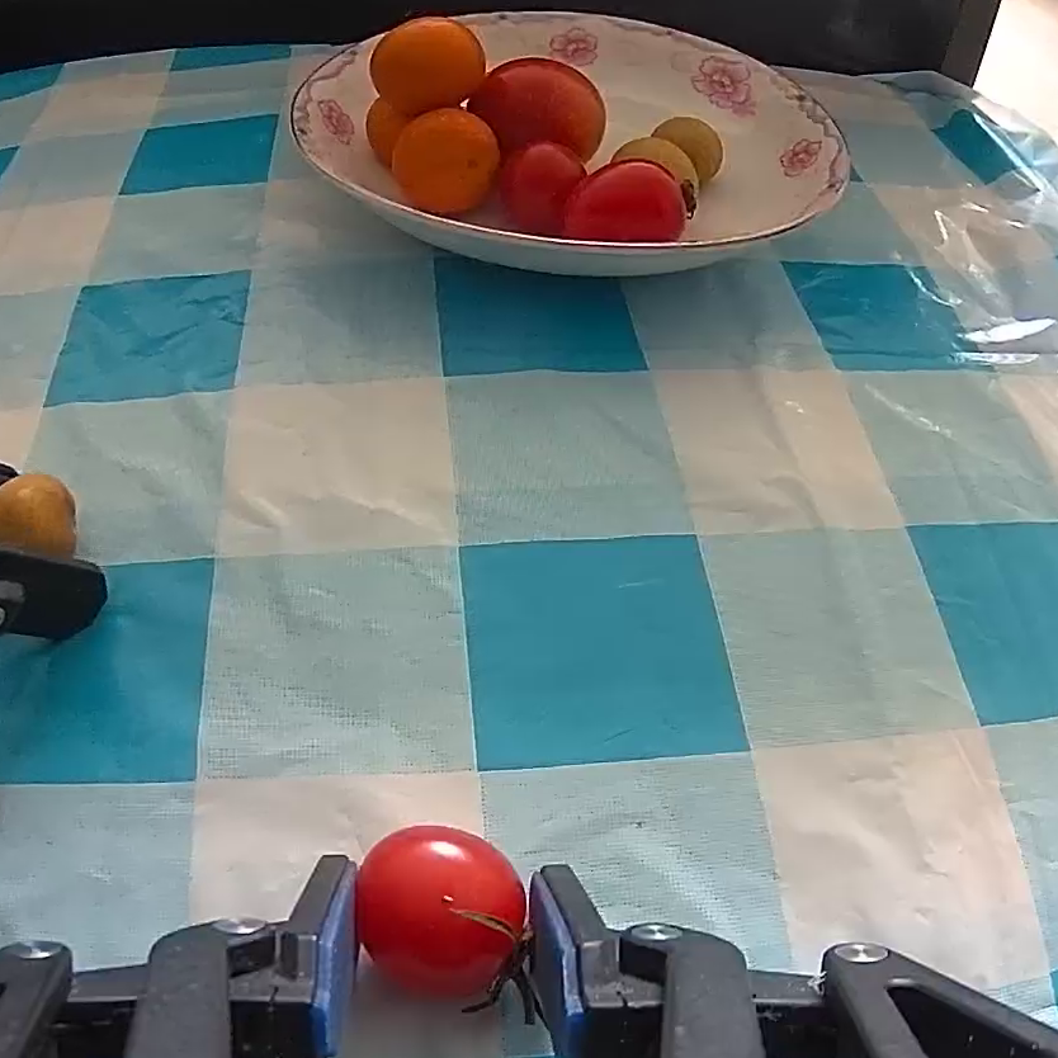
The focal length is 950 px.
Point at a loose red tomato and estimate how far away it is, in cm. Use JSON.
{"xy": [442, 911], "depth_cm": 12.8}
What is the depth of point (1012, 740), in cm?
17.5
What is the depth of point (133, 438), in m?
0.22
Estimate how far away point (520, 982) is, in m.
0.15
